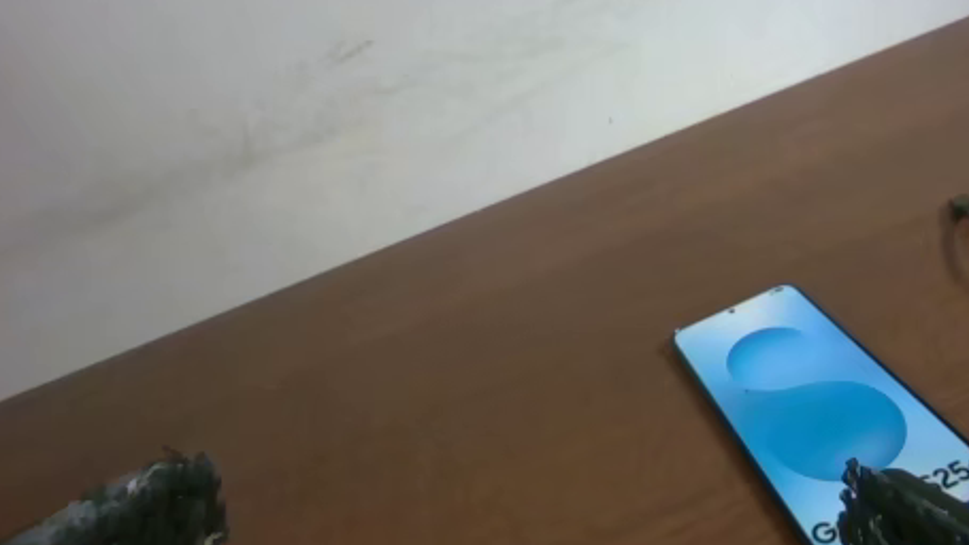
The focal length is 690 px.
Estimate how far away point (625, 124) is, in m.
0.63
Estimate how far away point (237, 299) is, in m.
0.64
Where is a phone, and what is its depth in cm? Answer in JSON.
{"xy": [812, 401], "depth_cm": 30.9}
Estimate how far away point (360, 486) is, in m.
0.38
